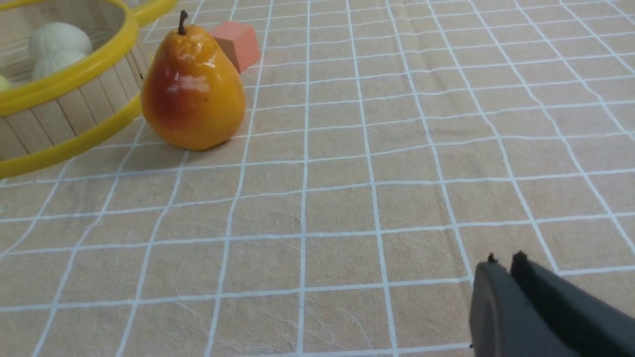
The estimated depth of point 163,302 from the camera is 26.5 cm.
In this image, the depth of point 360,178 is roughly 32.5 cm.
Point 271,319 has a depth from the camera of 25.0 cm.
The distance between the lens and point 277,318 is 25.0 cm.
